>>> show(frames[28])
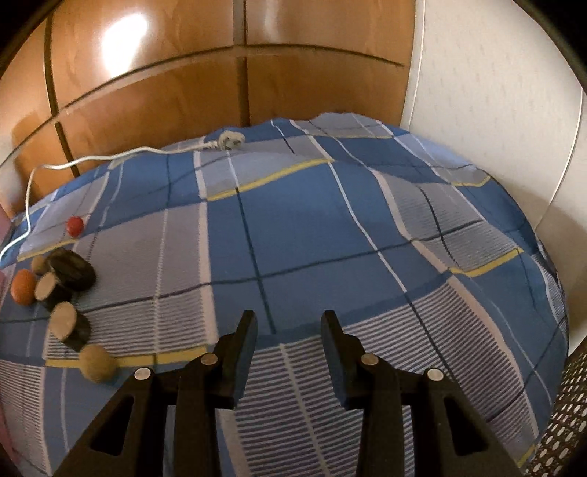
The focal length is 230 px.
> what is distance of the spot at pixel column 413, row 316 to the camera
Somewhere near 13.4 centimetres.
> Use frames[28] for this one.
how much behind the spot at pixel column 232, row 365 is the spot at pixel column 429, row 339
Depth difference is 4.9 centimetres.
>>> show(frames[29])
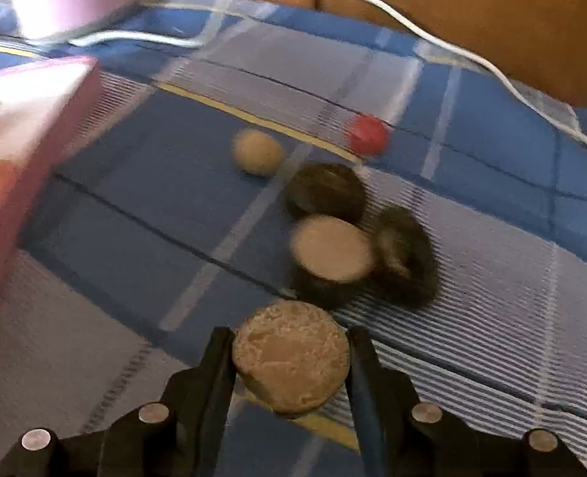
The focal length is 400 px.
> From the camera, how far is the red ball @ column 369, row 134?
Estimated at 23.9 centimetres.
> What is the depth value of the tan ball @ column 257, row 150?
Maybe 21.8 centimetres.
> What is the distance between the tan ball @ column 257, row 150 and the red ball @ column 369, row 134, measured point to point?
7.2 centimetres or so.
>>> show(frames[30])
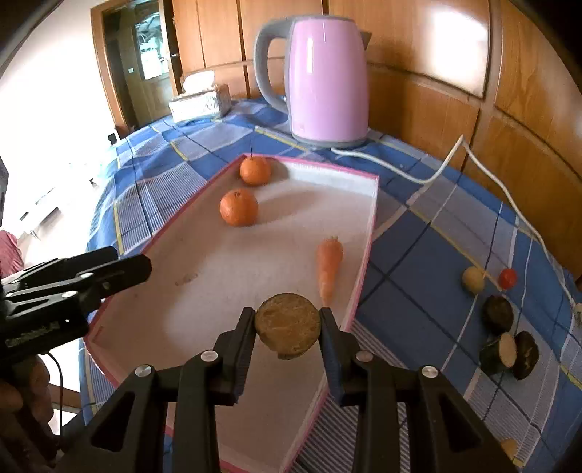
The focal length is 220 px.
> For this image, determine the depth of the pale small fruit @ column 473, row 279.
16.6 centimetres, roughly.
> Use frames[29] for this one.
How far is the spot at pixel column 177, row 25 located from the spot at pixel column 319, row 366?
Roughly 37.9 centimetres in a straight line.
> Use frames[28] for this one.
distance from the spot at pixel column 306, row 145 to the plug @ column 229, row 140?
approx 11.3 centimetres
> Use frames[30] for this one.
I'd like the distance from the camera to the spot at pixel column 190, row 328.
Approximately 16.3 centimetres.
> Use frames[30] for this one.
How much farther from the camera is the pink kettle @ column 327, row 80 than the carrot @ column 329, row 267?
Around 8.5 centimetres, I think.
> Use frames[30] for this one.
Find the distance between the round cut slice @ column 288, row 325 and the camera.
It's 10.7 centimetres away.
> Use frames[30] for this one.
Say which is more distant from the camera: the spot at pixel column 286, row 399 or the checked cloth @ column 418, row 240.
The checked cloth @ column 418, row 240 is further.
